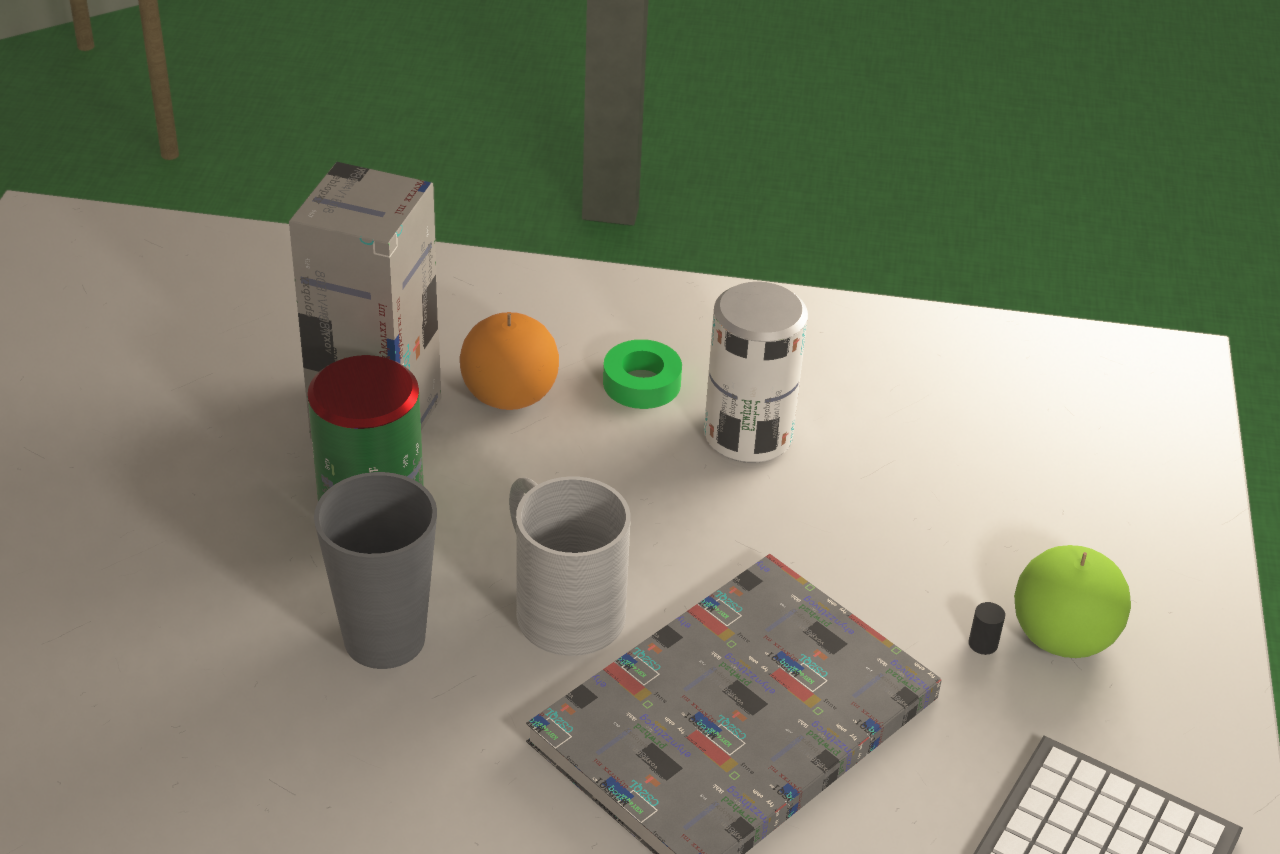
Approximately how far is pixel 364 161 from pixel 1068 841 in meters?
2.19

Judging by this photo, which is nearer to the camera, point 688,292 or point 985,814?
point 985,814

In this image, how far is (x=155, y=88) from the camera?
302.8 cm

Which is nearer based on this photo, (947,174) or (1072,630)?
(1072,630)

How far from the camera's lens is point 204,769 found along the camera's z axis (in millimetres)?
1198

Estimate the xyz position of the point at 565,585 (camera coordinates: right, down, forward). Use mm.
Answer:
(-47, 100, 1235)

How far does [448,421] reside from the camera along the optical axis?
1.45m

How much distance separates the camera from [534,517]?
127.5cm

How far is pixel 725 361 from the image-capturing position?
1.37 m

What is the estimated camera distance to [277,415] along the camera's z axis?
4.739 ft

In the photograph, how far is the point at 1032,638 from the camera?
4.189 feet

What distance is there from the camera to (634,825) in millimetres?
1170

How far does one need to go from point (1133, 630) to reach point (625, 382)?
0.41 m

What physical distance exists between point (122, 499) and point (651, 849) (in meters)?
0.47

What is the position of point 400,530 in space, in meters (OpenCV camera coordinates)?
(-0.154, 0.067, 1.258)

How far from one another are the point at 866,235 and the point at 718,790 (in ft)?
6.40

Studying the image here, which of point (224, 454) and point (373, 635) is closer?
point (373, 635)
